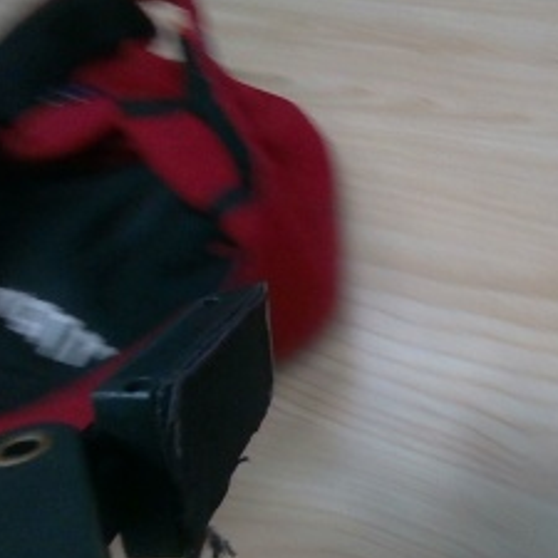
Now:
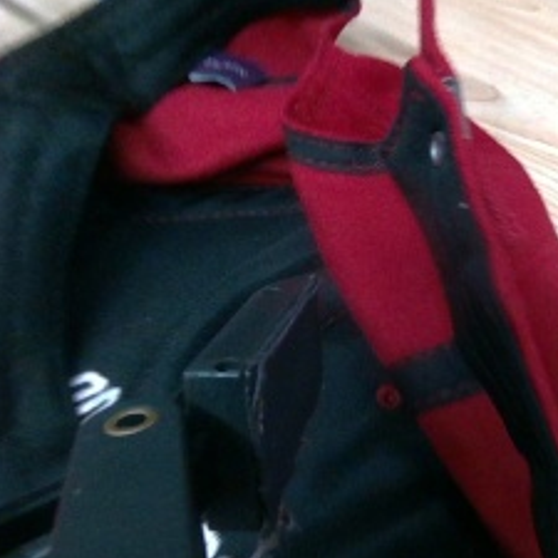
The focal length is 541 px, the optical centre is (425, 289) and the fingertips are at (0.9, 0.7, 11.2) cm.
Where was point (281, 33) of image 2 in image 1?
[108, 64]
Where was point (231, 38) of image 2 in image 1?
[72, 74]
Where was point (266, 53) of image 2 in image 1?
[99, 77]
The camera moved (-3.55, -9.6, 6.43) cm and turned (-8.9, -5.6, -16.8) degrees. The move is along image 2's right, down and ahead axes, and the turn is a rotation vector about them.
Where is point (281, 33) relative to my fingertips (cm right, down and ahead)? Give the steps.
Same point in image 1: (108, 64)
Lens distortion: small
With the camera's turn undone = (108, 64) rotated by (8.9, 5.6, 16.8) degrees = (242, -109)
Shift in y = -109 − 33 = -142 px
Pixels from centre = -109 − 289 = -398 px
Depth = (focal length × move down − pixels from centre × move ahead) / shift = (541 × (-9.6) − (-398) × 6.43) / (-142) = (-5193.6 − (-2559.14)) / (-142) = -2634.46 / (-142) = 18.6 cm
Right of the camera = (x − centre x) × depth / focal length = (281 − 425) × 18.6 / 541 = -5.0 cm
Down from the camera = (y − centre y) × depth / focal length = (33 − 289) × 18.6 / 541 = -8.8 cm
Offset = (right, down, depth) − fingertips = (-5.0, -8.8, 18.6) − (0.9, 0.7, 11.2) = (-5.9, -9.5, 7.4) cm
Between the fingers? no
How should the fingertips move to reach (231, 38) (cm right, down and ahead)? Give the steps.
Same point in image 1: (72, 74)
Lens distortion: small
With the camera's turn undone = (72, 74) rotated by (8.9, 5.6, 16.8) degrees = (205, -107)
Shift in y = -107 − 38 = -145 px
Pixels from centre = -107 − 289 = -396 px
Depth = (focal length × move down − pixels from centre × move ahead) / shift = (541 × (-9.6) − (-396) × 6.43) / (-145) = (-5193.6 − (-2546.28)) / (-145) = -2647.32 / (-145) = 18.3 cm
Right of the camera = (x − centre x) × depth / focal length = (231 − 425) × 18.3 / 541 = -6.6 cm
Down from the camera = (y − centre y) × depth / focal length = (38 − 289) × 18.3 / 541 = -8.5 cm
Offset = (right, down, depth) − fingertips = (-6.6, -8.5, 18.3) − (0.9, 0.7, 11.2) = (-7.5, -9.2, 7.1) cm
Between the fingers? no
